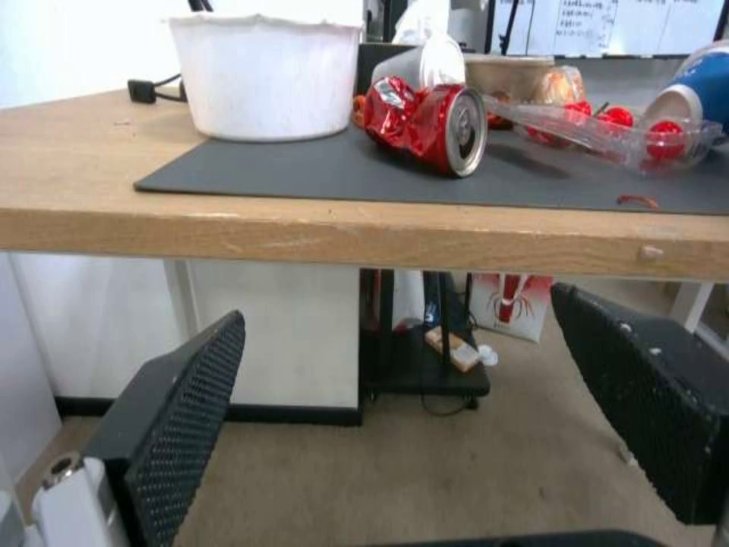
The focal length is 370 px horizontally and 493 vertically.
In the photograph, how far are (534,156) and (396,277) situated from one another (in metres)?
0.830

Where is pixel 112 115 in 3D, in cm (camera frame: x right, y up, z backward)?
(-34.3, 16.7, -49.1)

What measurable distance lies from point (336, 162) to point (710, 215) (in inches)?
11.04

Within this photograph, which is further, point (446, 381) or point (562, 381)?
point (562, 381)

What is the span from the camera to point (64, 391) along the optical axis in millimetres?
1102

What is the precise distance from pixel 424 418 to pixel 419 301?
0.291 meters

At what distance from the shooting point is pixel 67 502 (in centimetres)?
6.2

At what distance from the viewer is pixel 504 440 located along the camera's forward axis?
3.647 ft

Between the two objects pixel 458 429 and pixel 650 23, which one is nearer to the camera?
pixel 458 429

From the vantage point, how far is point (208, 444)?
100mm

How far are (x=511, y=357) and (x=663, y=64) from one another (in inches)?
96.72

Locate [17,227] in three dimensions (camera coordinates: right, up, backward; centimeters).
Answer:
(-22.4, 2.6, -23.3)

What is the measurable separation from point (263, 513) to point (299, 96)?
2.649ft

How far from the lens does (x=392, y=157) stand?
0.346 metres

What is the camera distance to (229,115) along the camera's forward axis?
1.220 ft

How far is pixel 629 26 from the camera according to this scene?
2308 mm

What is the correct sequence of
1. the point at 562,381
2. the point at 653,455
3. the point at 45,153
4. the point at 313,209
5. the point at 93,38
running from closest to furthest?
the point at 653,455 < the point at 313,209 < the point at 45,153 < the point at 93,38 < the point at 562,381

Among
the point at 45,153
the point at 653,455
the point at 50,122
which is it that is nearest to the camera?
the point at 653,455

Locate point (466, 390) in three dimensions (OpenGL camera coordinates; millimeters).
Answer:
(314, -260, -1163)

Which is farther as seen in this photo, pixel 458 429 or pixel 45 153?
pixel 458 429

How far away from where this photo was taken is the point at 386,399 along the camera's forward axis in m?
1.218

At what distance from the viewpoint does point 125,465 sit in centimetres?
7.1

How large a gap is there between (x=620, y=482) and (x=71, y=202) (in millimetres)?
1269
